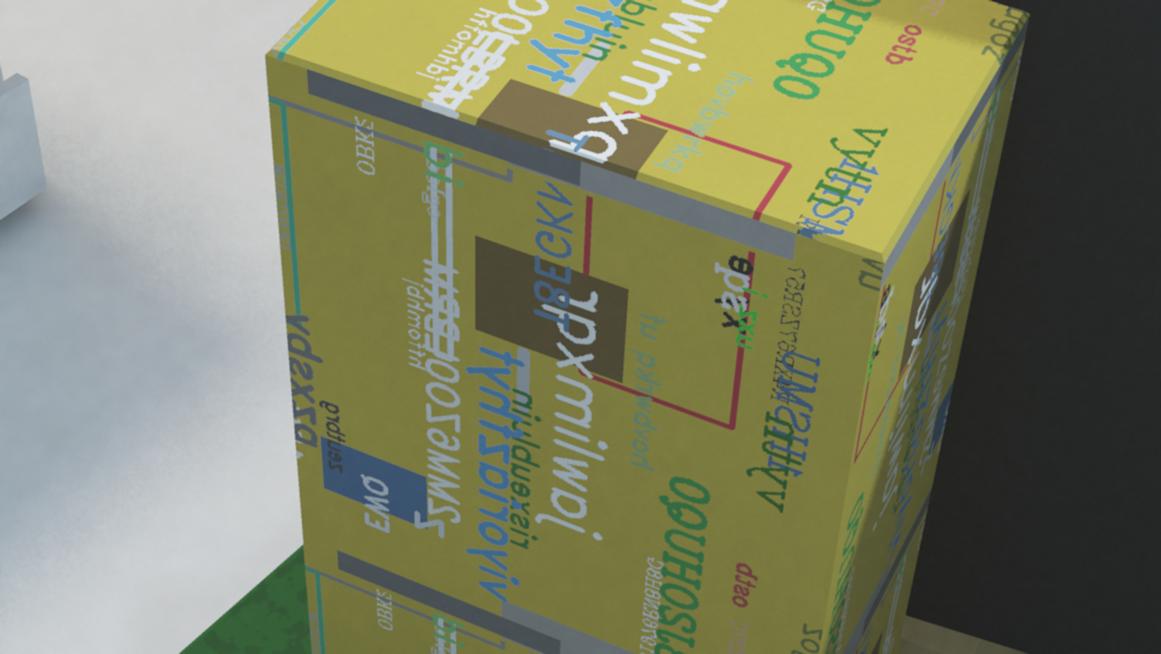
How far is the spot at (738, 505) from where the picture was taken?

0.339 meters.

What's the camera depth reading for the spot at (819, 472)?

Estimated at 0.327 meters.

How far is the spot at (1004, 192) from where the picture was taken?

Somewhere near 0.384 meters.

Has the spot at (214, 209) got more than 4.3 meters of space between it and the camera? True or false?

false

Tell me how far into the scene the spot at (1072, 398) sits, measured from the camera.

About 0.409 meters from the camera.

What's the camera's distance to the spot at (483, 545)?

Roughly 0.374 meters from the viewpoint.

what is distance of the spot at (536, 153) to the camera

Around 0.312 meters.

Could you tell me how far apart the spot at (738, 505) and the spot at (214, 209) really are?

The distance is about 1.433 meters.

